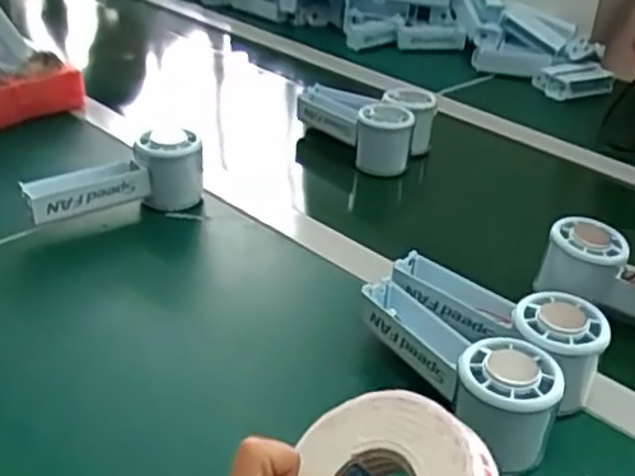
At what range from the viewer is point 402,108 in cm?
74.6

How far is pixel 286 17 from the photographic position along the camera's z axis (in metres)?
1.145

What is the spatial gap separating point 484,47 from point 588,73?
150 mm

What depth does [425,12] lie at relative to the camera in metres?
1.126

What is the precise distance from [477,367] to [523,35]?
0.765 meters

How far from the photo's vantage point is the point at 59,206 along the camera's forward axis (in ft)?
1.940

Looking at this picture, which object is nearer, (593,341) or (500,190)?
(593,341)

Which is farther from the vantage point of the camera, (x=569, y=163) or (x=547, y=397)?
(x=569, y=163)

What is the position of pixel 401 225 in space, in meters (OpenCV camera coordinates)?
(0.089, -0.013, 0.766)

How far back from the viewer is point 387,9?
3.675 ft

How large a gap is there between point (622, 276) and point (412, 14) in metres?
0.721

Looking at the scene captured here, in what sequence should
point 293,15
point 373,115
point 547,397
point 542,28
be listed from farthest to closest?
point 293,15
point 542,28
point 373,115
point 547,397

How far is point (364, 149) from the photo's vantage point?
28.61 inches

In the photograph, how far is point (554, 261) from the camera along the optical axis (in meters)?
0.538

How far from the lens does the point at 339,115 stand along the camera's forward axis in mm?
769

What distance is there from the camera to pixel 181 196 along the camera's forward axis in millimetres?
643

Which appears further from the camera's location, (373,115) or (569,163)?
(569,163)

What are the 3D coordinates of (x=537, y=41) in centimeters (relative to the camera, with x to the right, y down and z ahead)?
(31.4, -28.1, 102.8)

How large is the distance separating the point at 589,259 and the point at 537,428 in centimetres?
18.1

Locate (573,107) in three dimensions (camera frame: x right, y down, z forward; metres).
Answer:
(0.346, -0.176, 0.970)

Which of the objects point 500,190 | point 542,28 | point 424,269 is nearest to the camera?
point 424,269

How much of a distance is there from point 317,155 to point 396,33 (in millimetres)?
398

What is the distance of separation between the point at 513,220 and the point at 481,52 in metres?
0.256
